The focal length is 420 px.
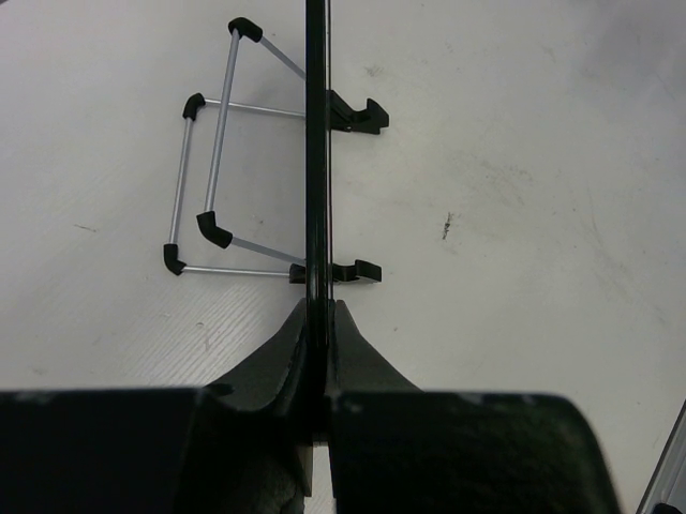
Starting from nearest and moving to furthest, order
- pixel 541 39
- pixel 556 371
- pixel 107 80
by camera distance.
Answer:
pixel 107 80 → pixel 556 371 → pixel 541 39

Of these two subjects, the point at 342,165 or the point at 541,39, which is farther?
the point at 541,39

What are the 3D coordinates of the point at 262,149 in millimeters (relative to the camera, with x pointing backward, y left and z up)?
(-368, 69, 98)

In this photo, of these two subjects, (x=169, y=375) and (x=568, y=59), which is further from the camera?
(x=568, y=59)

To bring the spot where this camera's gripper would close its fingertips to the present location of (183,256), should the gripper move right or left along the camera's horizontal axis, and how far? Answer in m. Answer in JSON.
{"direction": "left", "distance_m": 0.119}

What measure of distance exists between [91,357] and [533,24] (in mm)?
552

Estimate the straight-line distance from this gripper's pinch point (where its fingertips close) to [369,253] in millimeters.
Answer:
222

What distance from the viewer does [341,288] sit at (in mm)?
354

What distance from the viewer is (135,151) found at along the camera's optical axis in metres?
0.344

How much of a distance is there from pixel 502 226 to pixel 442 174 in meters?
0.076

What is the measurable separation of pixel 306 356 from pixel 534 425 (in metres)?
0.068

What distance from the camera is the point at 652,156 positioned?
466 millimetres

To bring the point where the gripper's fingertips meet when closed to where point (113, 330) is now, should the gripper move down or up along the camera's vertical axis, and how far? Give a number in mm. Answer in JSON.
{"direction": "down", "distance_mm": 34}

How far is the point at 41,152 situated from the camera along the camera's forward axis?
1.077ft

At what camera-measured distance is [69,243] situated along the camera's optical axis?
31.7 cm

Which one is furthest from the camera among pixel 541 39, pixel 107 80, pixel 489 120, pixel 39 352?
pixel 541 39

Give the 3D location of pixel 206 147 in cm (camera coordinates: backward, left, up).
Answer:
(-35.8, 11.5, 9.8)

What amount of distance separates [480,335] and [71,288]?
333 mm

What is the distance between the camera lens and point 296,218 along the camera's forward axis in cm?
36.1

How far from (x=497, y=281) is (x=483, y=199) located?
0.080 metres

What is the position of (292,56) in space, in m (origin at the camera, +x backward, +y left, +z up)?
(-0.397, 0.046, 0.195)

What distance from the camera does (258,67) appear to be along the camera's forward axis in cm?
38.6

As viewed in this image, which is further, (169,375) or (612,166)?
(612,166)

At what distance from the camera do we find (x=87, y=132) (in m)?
0.340

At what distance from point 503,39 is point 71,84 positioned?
0.429 metres

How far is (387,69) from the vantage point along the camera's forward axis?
16.40 inches

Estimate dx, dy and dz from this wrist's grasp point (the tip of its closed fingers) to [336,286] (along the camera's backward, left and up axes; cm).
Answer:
(-20.4, -0.1, -0.4)
